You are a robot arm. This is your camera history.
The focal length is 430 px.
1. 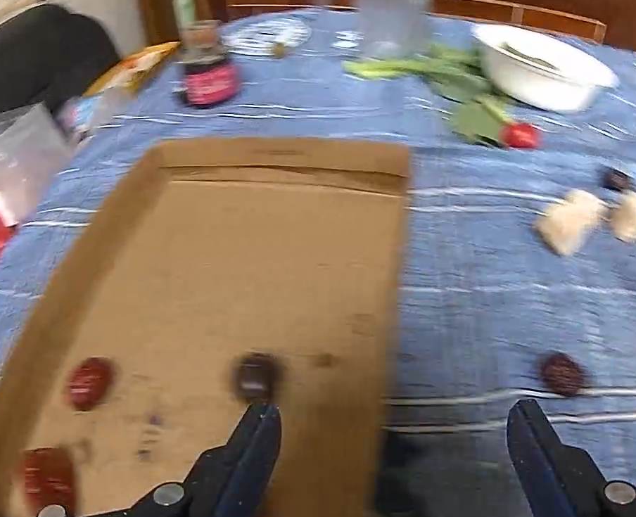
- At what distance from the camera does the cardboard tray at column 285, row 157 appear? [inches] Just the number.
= 12
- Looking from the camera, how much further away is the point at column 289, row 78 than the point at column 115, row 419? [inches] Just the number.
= 10
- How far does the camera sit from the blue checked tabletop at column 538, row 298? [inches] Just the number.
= 9
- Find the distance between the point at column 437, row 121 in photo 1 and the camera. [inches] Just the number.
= 14
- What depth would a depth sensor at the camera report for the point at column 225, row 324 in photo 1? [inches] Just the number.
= 9
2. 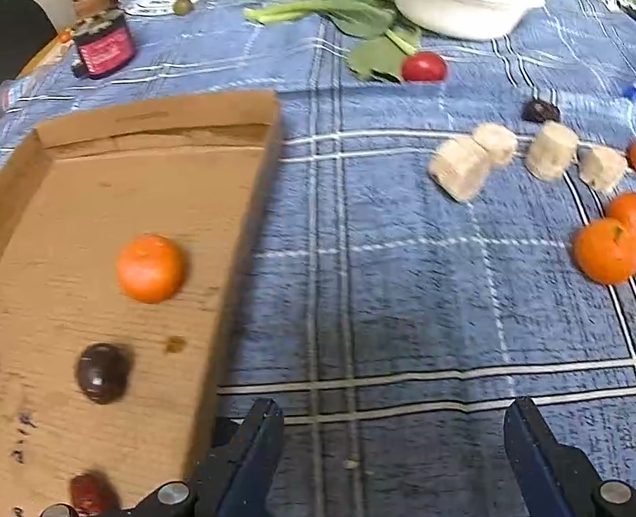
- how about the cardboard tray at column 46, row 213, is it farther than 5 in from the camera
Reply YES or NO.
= YES
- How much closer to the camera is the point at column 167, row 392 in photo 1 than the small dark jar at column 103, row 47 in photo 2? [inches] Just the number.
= 5
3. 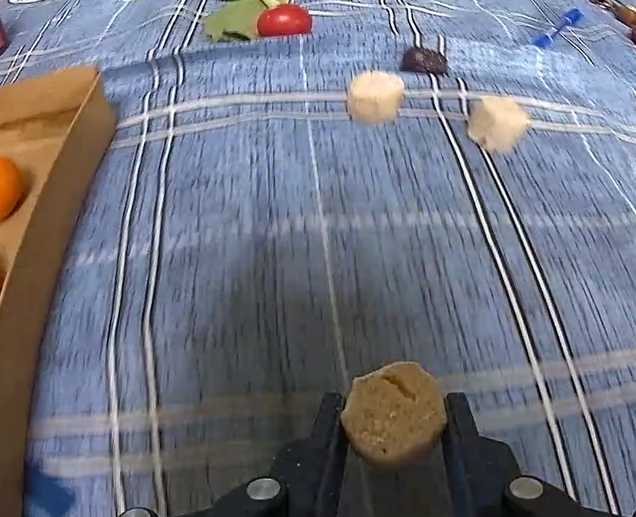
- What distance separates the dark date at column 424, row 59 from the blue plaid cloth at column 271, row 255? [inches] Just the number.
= 6
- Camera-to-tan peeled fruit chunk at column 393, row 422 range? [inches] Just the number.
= 4
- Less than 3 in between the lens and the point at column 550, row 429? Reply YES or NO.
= NO
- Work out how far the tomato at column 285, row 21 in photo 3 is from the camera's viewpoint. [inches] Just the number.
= 9
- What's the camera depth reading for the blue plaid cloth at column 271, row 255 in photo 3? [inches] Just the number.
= 7
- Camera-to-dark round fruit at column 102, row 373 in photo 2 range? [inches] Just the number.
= 7
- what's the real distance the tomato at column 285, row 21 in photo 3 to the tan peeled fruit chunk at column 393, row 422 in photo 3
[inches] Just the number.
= 9
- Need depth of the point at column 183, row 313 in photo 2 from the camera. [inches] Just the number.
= 8
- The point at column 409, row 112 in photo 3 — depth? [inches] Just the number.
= 8
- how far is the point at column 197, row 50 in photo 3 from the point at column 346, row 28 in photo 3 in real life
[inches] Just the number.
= 4
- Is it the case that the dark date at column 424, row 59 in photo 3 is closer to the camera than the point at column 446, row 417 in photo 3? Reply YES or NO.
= NO
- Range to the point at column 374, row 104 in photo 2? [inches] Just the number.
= 11
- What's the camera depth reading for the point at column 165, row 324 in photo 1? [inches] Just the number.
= 10
